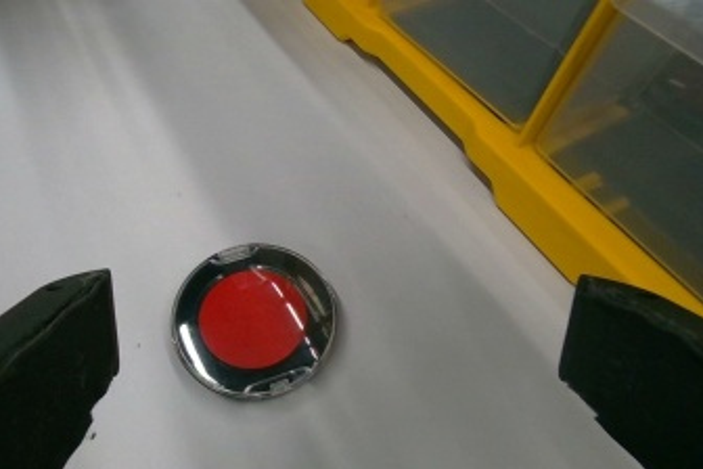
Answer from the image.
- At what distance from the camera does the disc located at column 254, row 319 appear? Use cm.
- About 17cm.
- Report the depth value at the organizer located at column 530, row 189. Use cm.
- About 19cm.
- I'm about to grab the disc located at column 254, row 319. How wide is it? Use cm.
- About 6cm.
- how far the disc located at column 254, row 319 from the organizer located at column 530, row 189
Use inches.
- About 5in.
